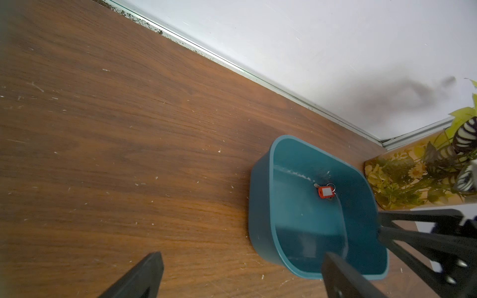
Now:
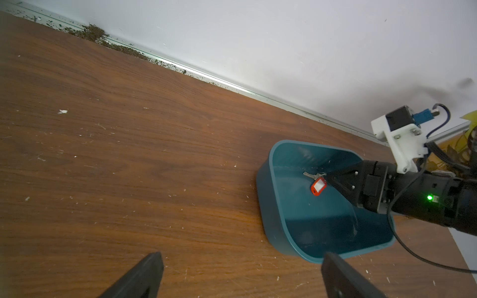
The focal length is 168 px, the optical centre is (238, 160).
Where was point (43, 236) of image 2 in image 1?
out of view
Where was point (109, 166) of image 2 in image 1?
[48, 143]
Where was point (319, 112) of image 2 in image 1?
[309, 99]
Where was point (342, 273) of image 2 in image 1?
on the gripper
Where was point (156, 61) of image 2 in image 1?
[123, 13]
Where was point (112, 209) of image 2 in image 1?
[52, 202]
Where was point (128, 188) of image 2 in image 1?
[78, 173]
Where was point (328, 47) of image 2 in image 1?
[328, 23]
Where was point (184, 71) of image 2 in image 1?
[160, 32]
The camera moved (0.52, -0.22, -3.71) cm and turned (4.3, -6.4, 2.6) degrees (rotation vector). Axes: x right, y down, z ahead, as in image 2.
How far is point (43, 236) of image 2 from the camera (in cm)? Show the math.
Match in image 1: out of view, so can't triangulate
Estimated depth ≈ 16.4 cm
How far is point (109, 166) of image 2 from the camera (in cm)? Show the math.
Match in image 1: (48, 143)
Lens distortion: small
Without the rotation = (48, 143) rotated by (-4.3, 6.4, -2.6) degrees = (86, 164)
Shift in x = 86 - 109 = -23 px
Pixels from centre = 86 - 238 = -152 px
Depth = (focal length · move right - pixels from centre · move ahead) / shift = (168 · 0.52 - (-152) · (-3.71)) / (-23) = (87.36 - 563.92) / (-23) = -476.56 / (-23) = 20.7 cm
